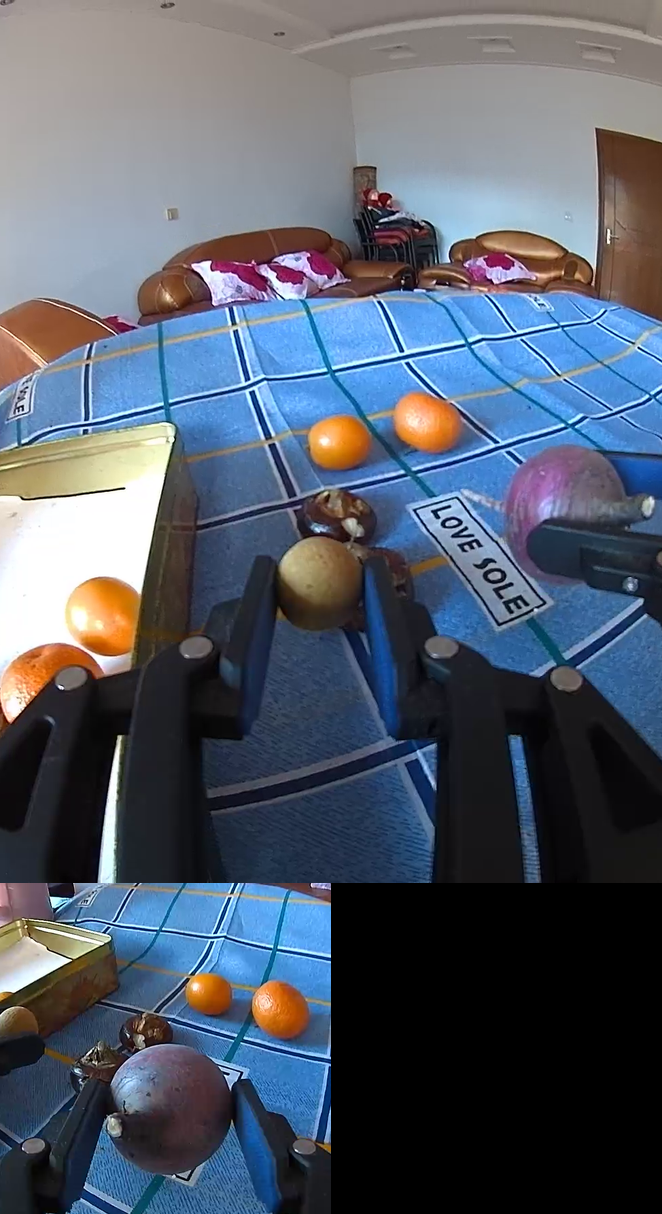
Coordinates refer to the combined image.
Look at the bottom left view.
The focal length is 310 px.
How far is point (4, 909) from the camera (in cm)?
39.9
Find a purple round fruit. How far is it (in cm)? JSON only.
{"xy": [169, 1108], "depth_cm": 9.7}
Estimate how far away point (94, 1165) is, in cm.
15.2
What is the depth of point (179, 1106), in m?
0.097
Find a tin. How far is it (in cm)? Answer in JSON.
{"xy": [62, 929], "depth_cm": 34.5}
